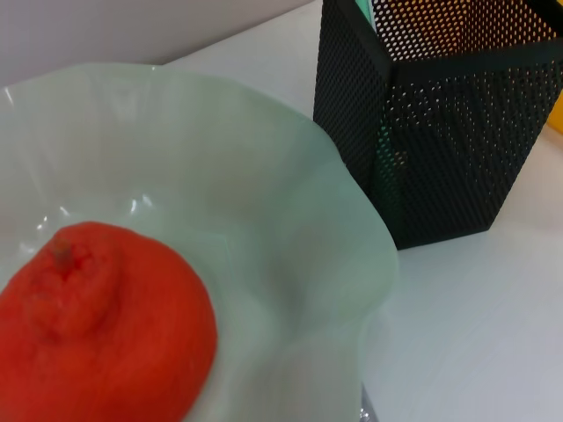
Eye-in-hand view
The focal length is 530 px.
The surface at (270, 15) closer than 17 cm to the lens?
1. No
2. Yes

1.

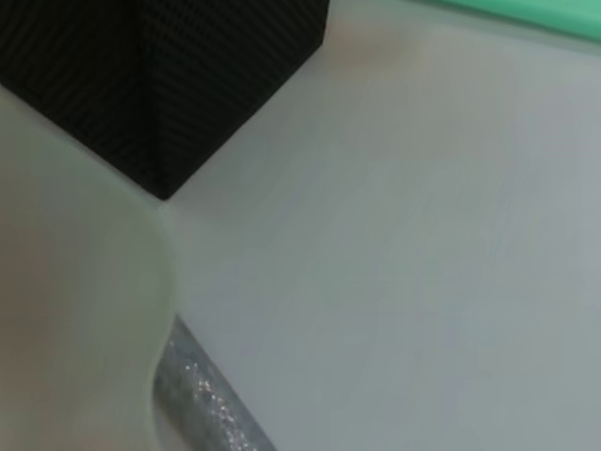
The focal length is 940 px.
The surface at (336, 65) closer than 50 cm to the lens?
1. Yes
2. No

1.

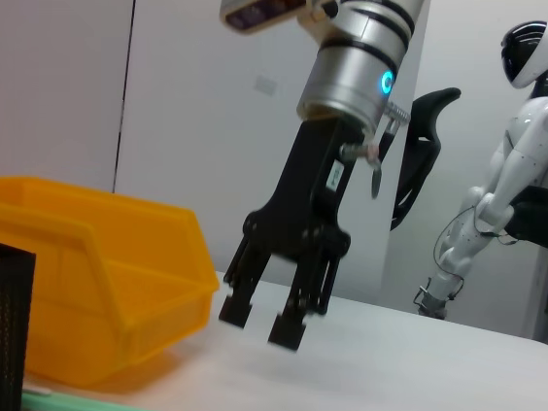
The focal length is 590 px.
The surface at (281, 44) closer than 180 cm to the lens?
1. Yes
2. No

1.

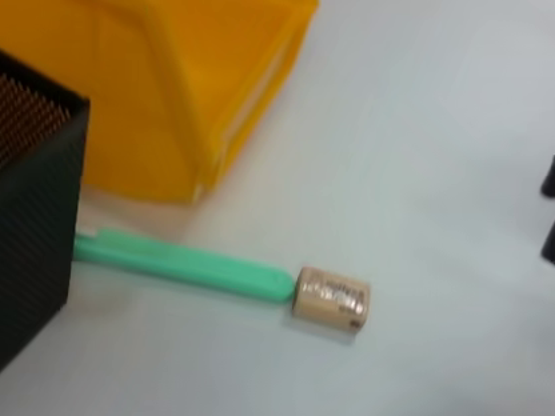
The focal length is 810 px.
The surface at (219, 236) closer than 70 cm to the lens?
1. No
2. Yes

2.

